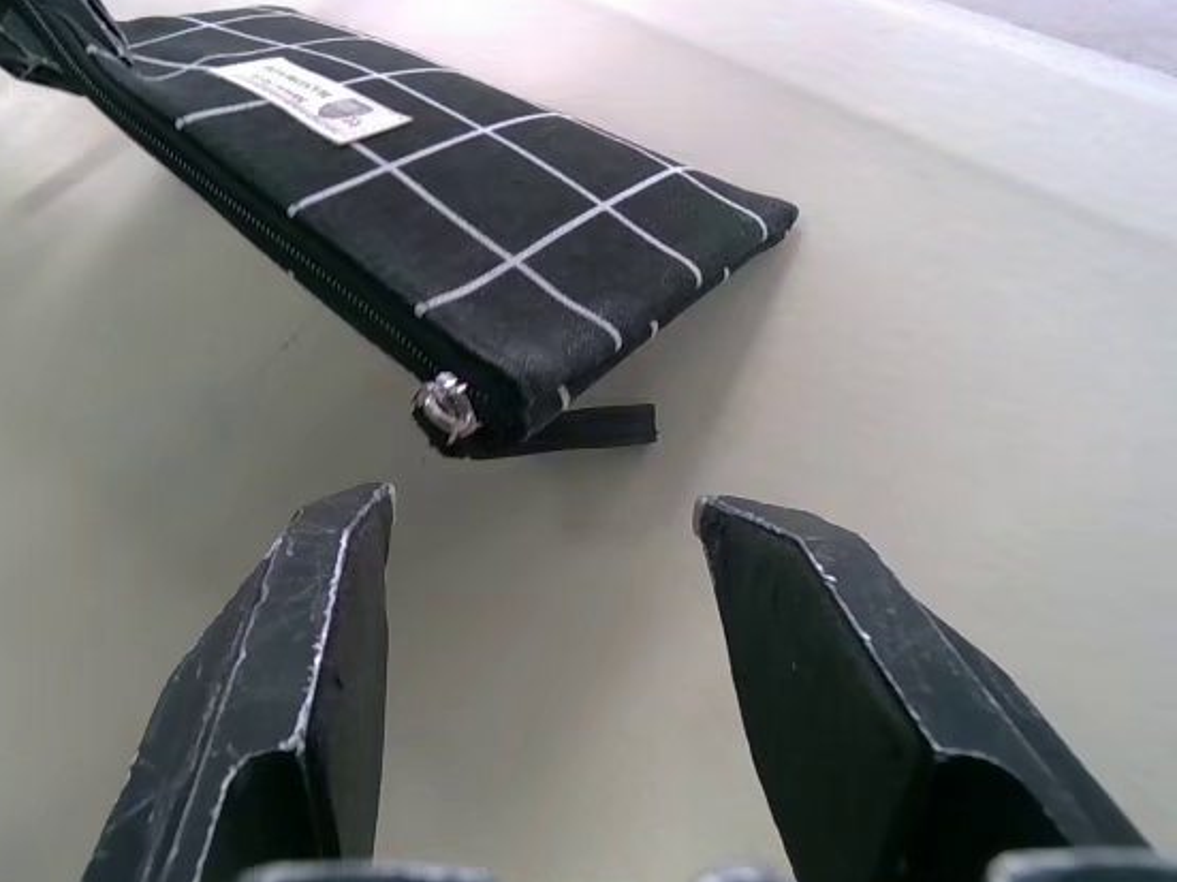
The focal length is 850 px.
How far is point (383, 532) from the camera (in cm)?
8.6
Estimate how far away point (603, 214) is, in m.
0.191
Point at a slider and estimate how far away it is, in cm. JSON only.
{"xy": [445, 408], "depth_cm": 14.3}
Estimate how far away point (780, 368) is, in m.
0.198
